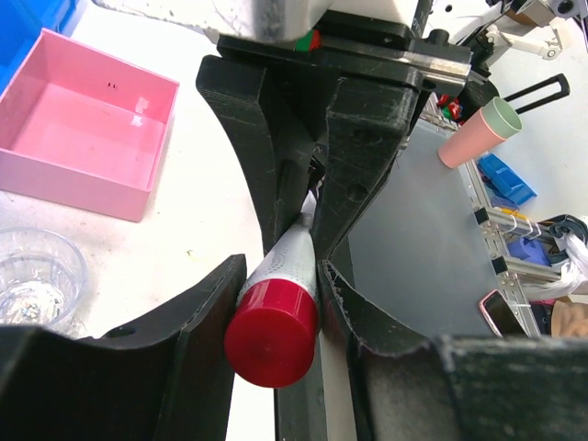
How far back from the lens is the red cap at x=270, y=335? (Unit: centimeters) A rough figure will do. 10 centimeters.
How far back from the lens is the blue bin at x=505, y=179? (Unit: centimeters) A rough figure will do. 222 centimeters.
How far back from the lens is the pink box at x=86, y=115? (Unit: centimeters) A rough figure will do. 44 centimeters.
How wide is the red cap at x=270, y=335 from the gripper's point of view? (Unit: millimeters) 25 millimeters.
